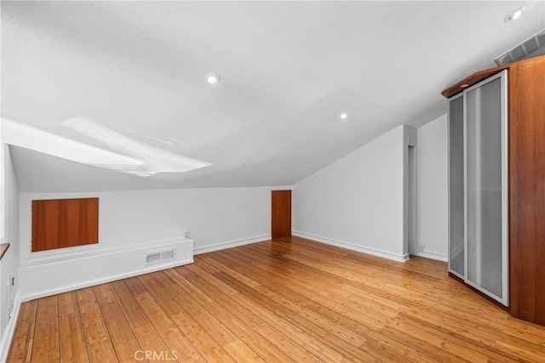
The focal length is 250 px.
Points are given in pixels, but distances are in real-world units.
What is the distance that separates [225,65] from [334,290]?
2.79 metres

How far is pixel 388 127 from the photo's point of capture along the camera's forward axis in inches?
159

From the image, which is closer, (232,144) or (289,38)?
(289,38)

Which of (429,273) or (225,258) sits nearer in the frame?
(429,273)

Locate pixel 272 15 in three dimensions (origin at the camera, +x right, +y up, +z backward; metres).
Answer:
(0.00, 1.07, -1.58)

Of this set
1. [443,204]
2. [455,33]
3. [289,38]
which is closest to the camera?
[289,38]

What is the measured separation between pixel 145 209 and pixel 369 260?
3.79m

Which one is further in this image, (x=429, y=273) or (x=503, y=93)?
(x=429, y=273)

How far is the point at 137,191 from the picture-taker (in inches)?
151

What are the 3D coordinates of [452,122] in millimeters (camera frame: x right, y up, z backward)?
(2442, 797, -3338)

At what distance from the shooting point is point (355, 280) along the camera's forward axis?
336 cm

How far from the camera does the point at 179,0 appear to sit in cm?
138

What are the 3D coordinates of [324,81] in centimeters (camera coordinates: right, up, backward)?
(50, 98, -239)

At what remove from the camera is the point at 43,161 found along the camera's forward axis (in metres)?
2.51

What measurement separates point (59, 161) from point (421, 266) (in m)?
5.01

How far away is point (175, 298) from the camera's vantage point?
2.85m

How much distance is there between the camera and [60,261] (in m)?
3.05

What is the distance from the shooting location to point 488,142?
2.76 m

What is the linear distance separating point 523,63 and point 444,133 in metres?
1.80

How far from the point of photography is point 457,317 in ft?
8.03

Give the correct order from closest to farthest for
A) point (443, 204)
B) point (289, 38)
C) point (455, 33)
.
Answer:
point (289, 38)
point (455, 33)
point (443, 204)

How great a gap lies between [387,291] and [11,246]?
4102mm

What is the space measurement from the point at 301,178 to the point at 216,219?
7.13ft
